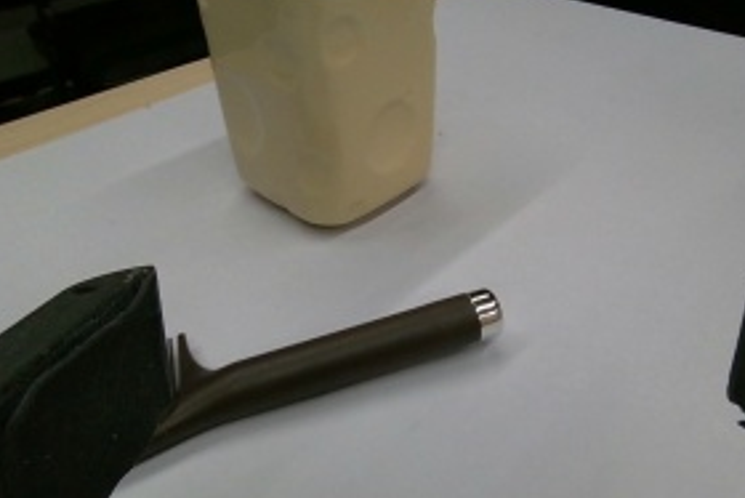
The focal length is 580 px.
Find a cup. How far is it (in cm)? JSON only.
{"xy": [317, 27], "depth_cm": 20.8}
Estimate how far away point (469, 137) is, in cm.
35.0
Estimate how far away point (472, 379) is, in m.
0.210
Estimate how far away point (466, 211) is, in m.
0.290
